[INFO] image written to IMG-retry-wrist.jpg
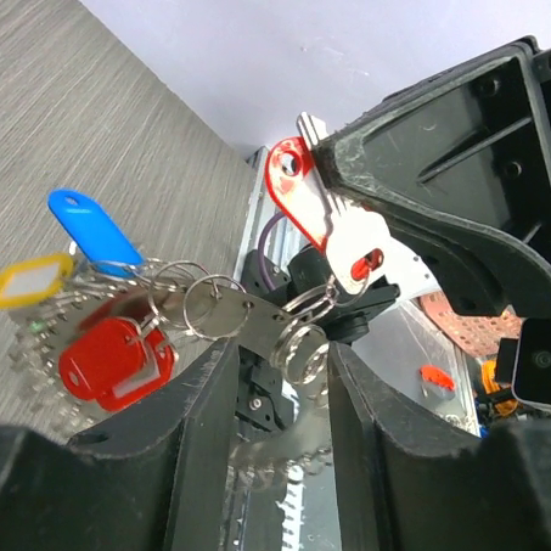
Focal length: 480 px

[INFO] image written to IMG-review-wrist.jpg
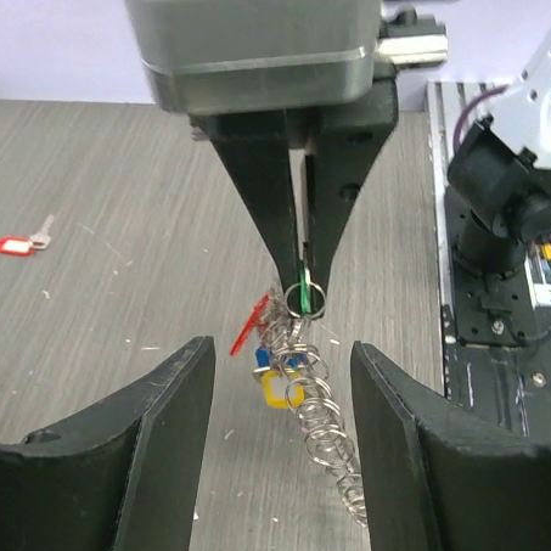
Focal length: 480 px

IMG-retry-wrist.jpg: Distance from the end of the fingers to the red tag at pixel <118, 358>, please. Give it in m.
0.066
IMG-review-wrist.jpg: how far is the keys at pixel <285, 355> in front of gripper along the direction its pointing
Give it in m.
0.040
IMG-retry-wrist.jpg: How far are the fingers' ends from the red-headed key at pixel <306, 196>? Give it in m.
0.048
